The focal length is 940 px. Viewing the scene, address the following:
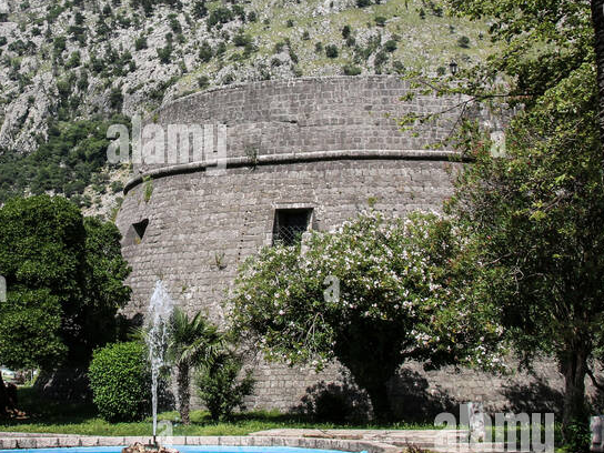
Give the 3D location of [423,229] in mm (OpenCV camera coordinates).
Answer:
(2761, 54, 22475)

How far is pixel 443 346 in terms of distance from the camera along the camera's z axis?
21.4 metres

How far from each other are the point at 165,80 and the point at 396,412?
5806 centimetres

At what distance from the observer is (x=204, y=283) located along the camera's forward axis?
86.3ft

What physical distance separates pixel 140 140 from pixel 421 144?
9.07 metres

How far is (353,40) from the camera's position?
7418cm

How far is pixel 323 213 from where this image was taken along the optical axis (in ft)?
86.4

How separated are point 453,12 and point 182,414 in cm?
1369

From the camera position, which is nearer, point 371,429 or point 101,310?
point 371,429

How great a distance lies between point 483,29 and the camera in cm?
8123

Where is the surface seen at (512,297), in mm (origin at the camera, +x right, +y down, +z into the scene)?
(3826, 1294, 18182)

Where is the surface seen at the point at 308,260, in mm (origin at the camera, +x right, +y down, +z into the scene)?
(103, 792, 22362)

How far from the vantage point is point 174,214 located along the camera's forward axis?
28.1 m

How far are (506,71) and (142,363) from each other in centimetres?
1334

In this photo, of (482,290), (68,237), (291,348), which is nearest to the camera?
(482,290)

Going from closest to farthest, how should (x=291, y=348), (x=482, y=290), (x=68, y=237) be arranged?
(x=482, y=290), (x=291, y=348), (x=68, y=237)

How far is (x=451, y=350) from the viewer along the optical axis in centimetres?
2180

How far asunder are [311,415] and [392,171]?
733 centimetres

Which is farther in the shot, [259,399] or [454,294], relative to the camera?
[259,399]

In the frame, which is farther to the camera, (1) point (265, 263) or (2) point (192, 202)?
(2) point (192, 202)

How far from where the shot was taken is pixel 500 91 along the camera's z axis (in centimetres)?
1594

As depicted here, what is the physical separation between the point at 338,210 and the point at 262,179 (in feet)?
8.03

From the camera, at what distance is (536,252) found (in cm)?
1749
